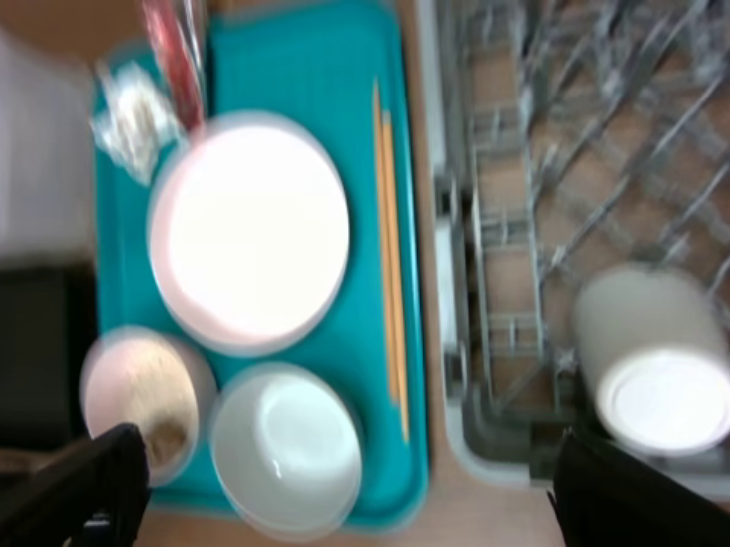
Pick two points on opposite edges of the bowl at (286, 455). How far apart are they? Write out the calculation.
Physical size: about 11.4 cm
Edge pixels: (212, 452), (361, 452)
Apparent size = 361 - 212 = 149 px
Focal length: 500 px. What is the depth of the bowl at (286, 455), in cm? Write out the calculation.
Depth = focal length * physical size / apparent size = 500 * 11.4 / 149 = 38.3 cm
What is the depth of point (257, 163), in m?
0.41
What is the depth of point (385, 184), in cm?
37.4
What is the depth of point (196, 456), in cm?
42.9
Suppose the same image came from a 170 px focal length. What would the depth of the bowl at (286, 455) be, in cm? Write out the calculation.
Depth = focal length * physical size / apparent size = 170 * 11.4 / 149 = 13.0 cm
